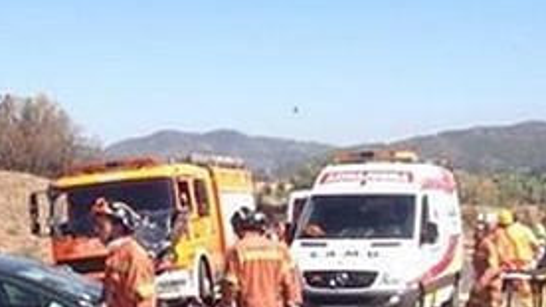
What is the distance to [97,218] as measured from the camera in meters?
8.63

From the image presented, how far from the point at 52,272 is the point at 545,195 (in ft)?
213

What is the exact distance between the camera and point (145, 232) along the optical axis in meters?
16.2

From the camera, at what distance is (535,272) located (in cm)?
1769

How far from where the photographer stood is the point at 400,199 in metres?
18.6

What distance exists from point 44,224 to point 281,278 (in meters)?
10.4

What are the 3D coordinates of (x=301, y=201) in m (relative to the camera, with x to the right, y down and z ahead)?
(0.51, 0.84, 22.81)

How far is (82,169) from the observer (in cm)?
1885

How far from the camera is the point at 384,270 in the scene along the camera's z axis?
679 inches

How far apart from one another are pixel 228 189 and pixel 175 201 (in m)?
3.50

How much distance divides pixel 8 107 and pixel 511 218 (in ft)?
166

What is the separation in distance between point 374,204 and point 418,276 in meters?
1.59

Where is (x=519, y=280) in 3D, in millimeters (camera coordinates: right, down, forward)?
(3312, 1702, 17274)

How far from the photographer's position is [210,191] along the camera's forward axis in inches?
781

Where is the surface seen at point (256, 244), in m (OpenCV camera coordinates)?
(-0.14, 0.75, 10.71)

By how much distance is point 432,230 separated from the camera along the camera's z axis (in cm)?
1844

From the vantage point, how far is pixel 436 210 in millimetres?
18884

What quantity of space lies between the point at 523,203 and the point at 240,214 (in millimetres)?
58265
